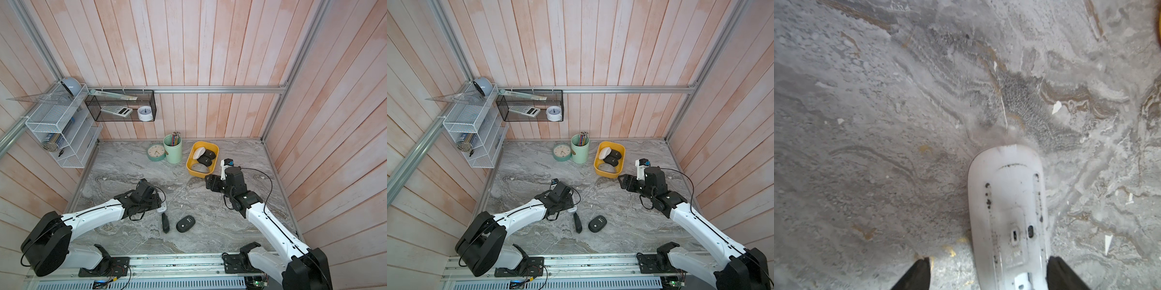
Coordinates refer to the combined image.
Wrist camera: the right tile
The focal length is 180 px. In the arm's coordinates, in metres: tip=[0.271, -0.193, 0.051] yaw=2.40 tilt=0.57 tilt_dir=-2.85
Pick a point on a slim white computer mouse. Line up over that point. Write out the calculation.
Slim white computer mouse: at (1008, 220)
Spot straight below the gripper: (979, 249)
Offset right in the image ≈ 0.018 m
Offset up in the image ≈ 0.016 m
Image right, in the arm's axes = (cos(yaw), sin(yaw)) = (cos(2.40), sin(2.40)) = (-0.737, 0.675)
Image up, in the arm's axes = (-sin(yaw), cos(yaw)) = (-0.675, -0.737)
Move = offset right * image right + offset up * image up = 0.018 * (-0.737, 0.675) + 0.016 * (-0.675, -0.737) = (-0.024, 0.000) m
New position = tip + move = (0.271, -0.193) + (-0.024, 0.000) = (0.247, -0.193) m
Length of the move = sqrt((-0.024)^2 + 0.000^2) = 0.024 m
Lined up before moving (within 0.02 m)? 0.024 >= 0.02, so no
